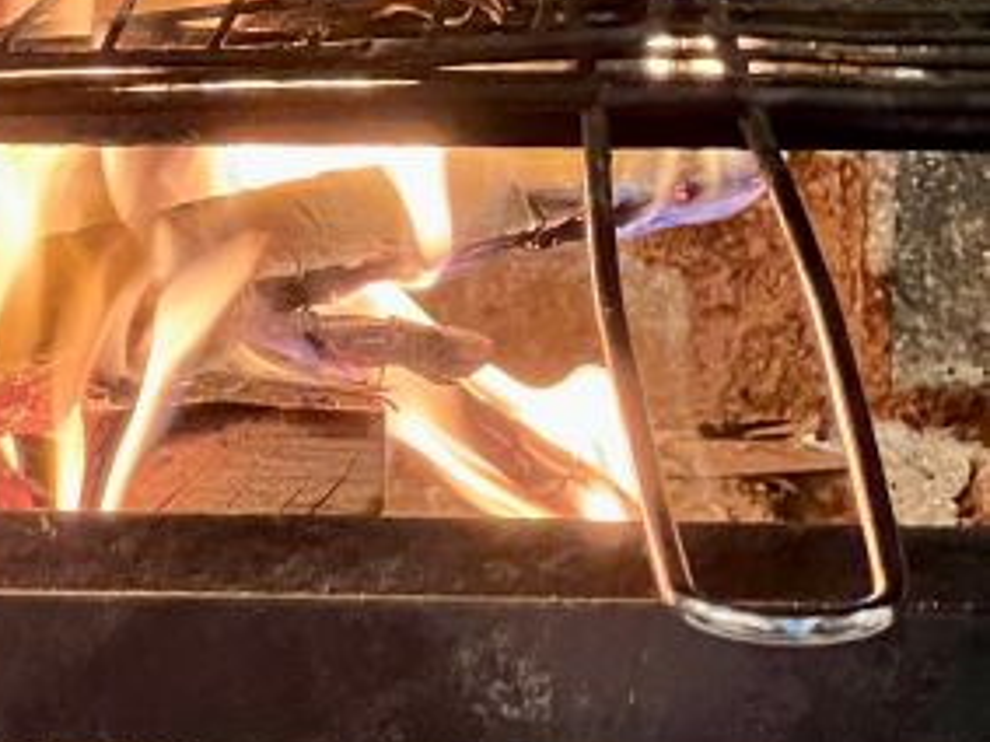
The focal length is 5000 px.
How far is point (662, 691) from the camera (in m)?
1.041
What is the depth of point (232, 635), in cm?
104.6
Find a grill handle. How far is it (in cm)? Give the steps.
Position in the image: (837, 390)
Endpoints: (599, 110), (823, 642)
Size in the image = sqrt((823 - 599)^2 + (642 - 110)^2) = 577 px
Actual size: about 11.4 cm
Depth = focal length * actual size / size in the image = 5000 * 11.4 / 577 = 98.8 cm
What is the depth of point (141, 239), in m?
1.269
